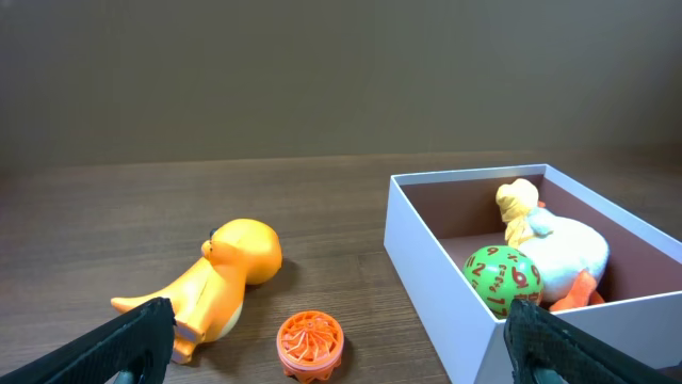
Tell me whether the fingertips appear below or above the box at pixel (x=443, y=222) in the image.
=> In the image, the fingertips are below the box at pixel (x=443, y=222).
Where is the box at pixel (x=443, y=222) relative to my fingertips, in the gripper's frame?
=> The TCP reaches the box at pixel (x=443, y=222) after a tool-frame translation of 11.9 centimeters to the right, 13.7 centimeters down and 27.8 centimeters forward.
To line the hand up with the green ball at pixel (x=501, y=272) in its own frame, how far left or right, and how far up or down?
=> To center the green ball at pixel (x=501, y=272) on the tool axis, the gripper moves 13.0 centimeters to the right and 10.9 centimeters down.
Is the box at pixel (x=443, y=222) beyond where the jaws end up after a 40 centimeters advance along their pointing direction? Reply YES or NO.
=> NO
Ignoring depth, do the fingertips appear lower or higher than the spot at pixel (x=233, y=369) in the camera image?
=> The fingertips are higher in the camera image.
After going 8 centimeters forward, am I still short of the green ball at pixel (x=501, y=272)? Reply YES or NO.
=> YES
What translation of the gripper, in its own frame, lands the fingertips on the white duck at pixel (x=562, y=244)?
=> In gripper coordinates, the offset from the fingertips to the white duck at pixel (x=562, y=244) is 19.6 centimeters to the right, 10.4 centimeters down and 18.4 centimeters forward.
